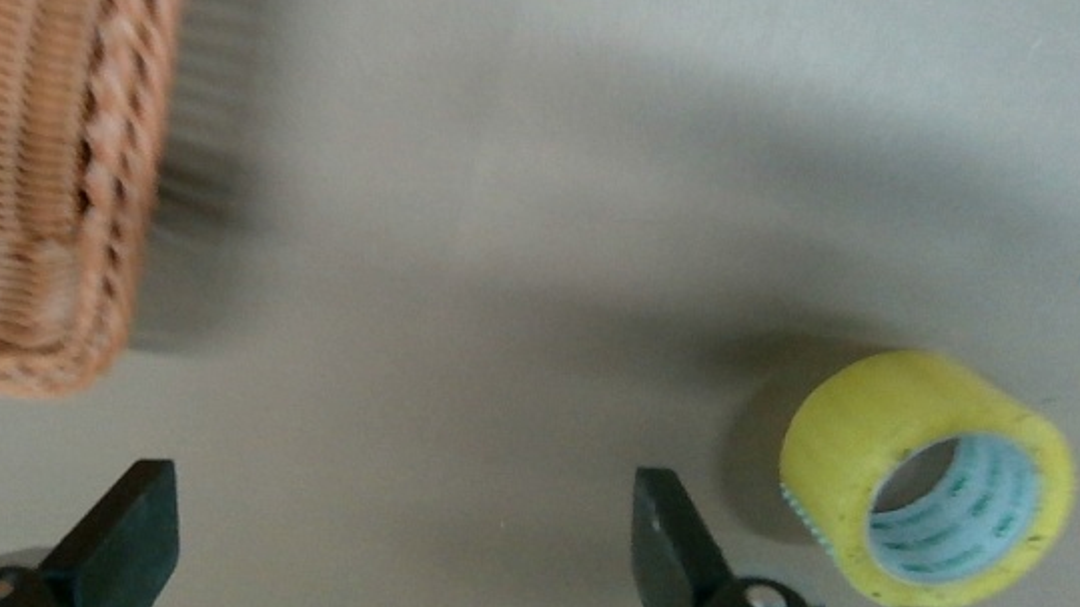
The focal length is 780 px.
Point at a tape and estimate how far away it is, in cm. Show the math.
Pixel: (954, 545)
Edges: (855, 586), (987, 382)
Apparent size = √((987 - 855)² + (586 - 382)²) = 243 px
True size ≈ 10.8 cm
Distance = focal length · true size / apparent size = 780 · 10.8 / 243 = 34.7 cm
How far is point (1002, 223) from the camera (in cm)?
35.0
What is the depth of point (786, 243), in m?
0.345
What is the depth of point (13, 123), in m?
0.299
